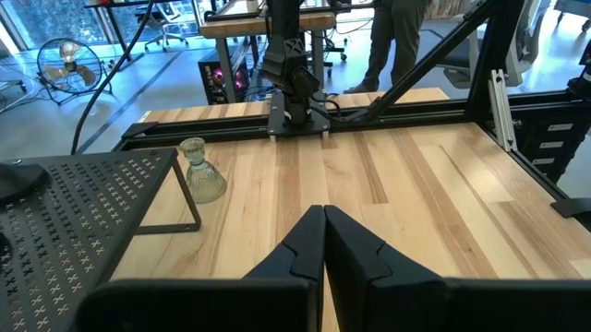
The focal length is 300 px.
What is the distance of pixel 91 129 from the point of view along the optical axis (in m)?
2.66

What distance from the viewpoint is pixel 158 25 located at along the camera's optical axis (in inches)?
171.99

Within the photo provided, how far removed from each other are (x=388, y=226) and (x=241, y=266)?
0.682 feet

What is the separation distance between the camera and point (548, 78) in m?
2.60

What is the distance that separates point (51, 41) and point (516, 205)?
4.29 meters

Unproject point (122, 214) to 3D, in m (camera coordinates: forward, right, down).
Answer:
(0.276, -0.163, 0.042)

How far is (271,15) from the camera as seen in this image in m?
0.52

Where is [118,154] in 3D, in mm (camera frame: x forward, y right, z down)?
(362, -218, -18)

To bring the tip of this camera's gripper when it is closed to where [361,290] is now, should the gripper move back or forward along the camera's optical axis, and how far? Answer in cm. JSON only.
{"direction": "back", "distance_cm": 4.6}

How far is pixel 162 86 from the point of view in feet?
11.05

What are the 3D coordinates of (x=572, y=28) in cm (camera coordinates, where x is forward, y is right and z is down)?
(359.1, 333.4, -170.7)

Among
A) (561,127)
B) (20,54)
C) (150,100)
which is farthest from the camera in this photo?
(20,54)

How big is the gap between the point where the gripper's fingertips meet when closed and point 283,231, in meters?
0.33

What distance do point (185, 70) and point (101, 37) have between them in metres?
1.43

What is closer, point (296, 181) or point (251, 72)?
point (296, 181)

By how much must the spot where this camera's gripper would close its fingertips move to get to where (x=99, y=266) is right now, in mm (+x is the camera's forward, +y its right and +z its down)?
(120, -164, 57)

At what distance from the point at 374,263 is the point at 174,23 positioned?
5.21m

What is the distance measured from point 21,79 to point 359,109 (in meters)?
4.53

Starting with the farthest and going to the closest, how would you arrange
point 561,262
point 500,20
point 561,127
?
point 561,127 > point 500,20 > point 561,262

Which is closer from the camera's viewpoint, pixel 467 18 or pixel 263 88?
pixel 467 18

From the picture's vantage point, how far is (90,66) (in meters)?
3.38

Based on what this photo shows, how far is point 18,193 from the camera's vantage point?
1.000 ft

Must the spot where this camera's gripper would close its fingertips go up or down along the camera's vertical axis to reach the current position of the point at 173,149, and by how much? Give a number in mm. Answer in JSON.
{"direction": "up", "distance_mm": 42}

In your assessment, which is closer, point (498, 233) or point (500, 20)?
point (498, 233)

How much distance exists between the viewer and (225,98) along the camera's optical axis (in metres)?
2.45

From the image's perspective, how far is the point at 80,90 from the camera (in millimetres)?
3291

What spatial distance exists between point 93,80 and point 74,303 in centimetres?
389.0
